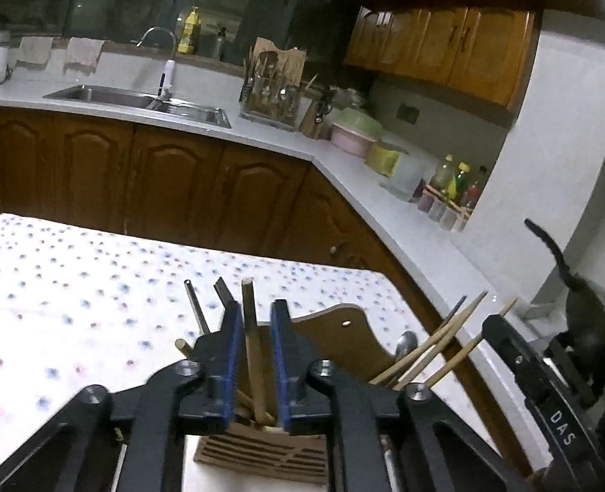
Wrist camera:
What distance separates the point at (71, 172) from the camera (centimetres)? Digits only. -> 92.3
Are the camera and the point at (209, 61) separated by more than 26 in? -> Yes.
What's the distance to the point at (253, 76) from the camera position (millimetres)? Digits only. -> 1280
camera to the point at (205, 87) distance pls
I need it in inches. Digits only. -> 54.1
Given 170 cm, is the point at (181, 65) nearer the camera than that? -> Yes.
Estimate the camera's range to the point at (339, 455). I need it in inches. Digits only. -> 2.2
